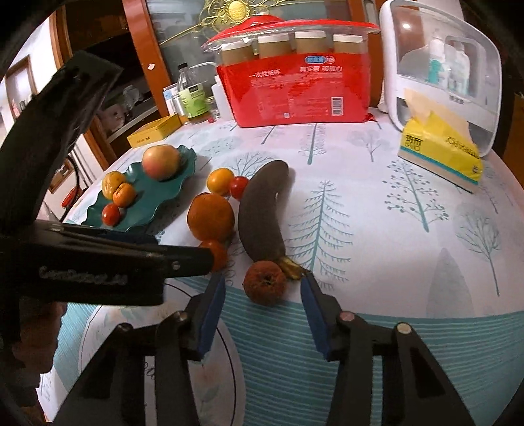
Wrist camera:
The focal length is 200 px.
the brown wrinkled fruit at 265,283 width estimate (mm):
30
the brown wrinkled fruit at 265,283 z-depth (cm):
13.1
